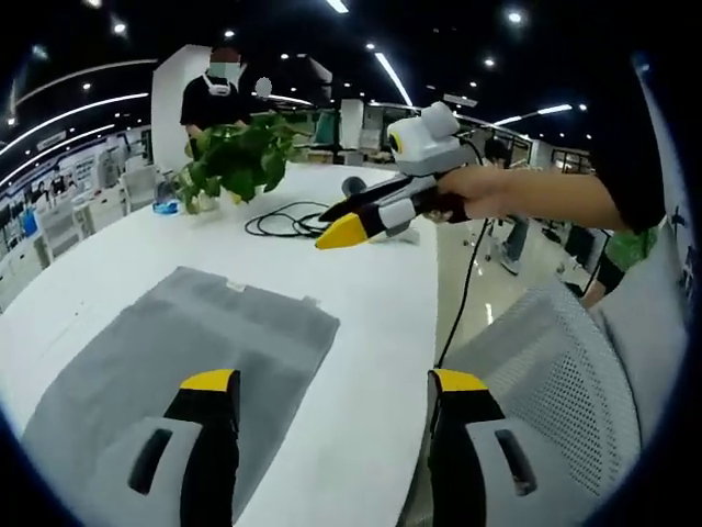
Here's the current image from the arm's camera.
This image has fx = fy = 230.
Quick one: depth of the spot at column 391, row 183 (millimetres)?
Depth: 277 mm.
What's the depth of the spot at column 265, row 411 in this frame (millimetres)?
Close to 189 mm.
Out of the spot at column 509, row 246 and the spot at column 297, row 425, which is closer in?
Going with the spot at column 297, row 425.
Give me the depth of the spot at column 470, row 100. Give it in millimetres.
Depth: 3968 mm.
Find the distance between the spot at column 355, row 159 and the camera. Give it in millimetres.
Looks like 3105 mm.
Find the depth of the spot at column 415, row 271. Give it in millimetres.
I'd say 428 mm.
